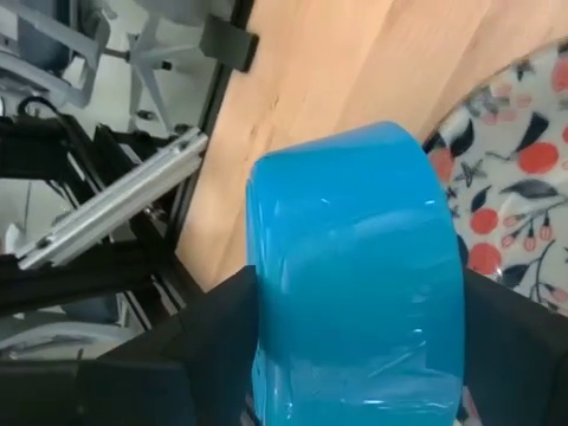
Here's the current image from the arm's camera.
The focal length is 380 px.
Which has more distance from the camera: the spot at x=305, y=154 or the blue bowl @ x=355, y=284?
The spot at x=305, y=154 is further.
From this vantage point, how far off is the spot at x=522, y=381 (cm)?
6.6 cm or so.
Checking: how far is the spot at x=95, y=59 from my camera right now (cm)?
About 149.8 cm from the camera.
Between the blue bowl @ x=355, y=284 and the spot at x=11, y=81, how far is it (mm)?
Approximately 1863 mm.
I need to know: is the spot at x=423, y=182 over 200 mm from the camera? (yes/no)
No
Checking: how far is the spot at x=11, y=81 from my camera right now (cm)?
Somewhere near 154.2 cm.
